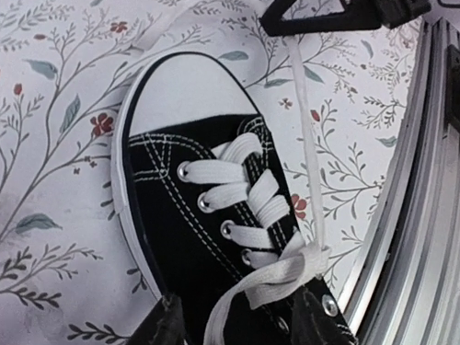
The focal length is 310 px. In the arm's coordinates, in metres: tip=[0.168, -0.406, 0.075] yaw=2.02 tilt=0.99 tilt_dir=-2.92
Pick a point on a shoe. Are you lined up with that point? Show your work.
Shoe: pixel (201, 200)
Going straight down, the gripper lands at: (220, 306)
Gap right in the picture ~ -0.008 m
Gap up in the picture ~ 0.046 m
Picture right, in the arm's axes = (cos(yaw), sin(yaw)) = (cos(2.02), sin(2.02)) = (-0.434, 0.901)
Picture up, in the arm's axes = (-sin(yaw), cos(yaw)) = (-0.901, -0.434)
Move = gap right * picture right + gap up * picture up = -0.008 * (-0.434, 0.901) + 0.046 * (-0.901, -0.434) = (-0.038, -0.027) m
New position = tip + move = (0.168, -0.406) + (-0.038, -0.027) = (0.130, -0.433) m
Distance to move = sqrt((-0.038)**2 + (-0.027)**2) = 0.047 m
Lined up (within 0.02 m)? 0.047 >= 0.02, so no
